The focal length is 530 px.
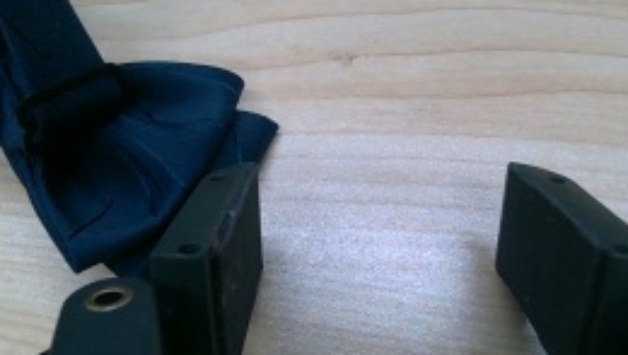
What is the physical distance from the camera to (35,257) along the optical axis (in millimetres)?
111

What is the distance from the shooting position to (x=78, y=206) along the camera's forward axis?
10.5 cm

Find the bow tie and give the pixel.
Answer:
(44, 124)

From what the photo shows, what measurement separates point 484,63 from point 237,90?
0.06m

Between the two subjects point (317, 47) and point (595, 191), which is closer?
point (595, 191)

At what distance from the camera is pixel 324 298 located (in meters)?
0.10

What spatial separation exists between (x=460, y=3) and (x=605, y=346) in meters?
0.11

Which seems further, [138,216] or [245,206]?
[138,216]

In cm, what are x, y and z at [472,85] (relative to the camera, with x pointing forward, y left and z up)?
(13.2, -4.0, 2.3)

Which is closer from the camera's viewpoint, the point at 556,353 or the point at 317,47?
the point at 556,353

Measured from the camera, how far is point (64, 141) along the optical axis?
10.3 cm

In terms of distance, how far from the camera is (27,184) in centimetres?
10.3

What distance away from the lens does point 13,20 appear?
91mm

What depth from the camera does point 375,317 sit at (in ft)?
0.34

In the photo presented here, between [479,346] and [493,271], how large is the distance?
1.6cm

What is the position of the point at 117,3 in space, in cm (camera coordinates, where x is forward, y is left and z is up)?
(15.0, 5.5, 4.9)

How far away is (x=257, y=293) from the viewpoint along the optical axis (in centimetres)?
10.6

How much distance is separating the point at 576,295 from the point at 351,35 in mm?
93
